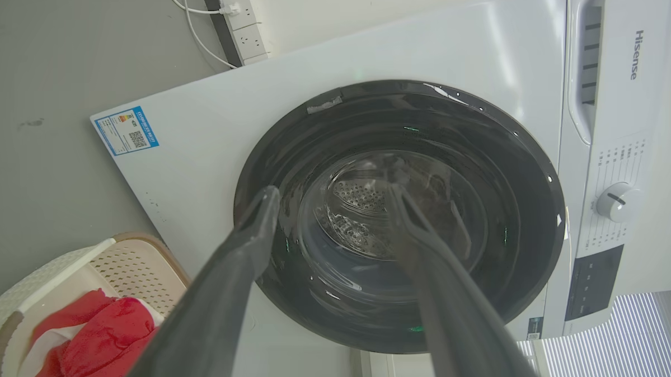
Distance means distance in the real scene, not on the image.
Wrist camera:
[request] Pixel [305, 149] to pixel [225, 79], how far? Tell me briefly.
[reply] Approximately 158 mm.
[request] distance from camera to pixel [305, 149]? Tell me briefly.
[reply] 388 mm or so.
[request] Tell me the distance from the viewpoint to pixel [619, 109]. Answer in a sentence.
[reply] It's 347 mm away.
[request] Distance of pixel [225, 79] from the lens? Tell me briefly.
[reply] 397 mm from the camera.
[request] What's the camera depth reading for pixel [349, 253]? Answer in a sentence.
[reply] The depth is 549 mm.
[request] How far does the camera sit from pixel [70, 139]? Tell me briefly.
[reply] 454 mm or so.
